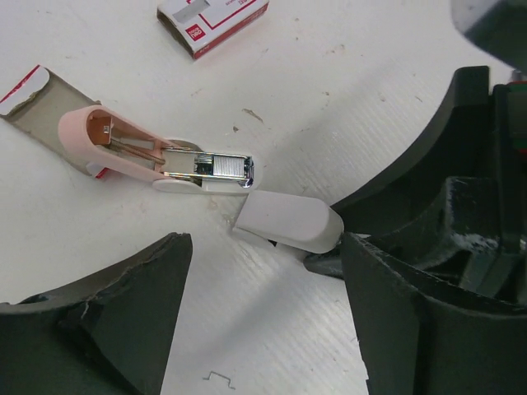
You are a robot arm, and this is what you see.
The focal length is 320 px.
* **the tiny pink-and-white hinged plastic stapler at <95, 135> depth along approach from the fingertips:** 28 millimetres
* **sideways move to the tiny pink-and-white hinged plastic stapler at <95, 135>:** 73 millimetres to the left
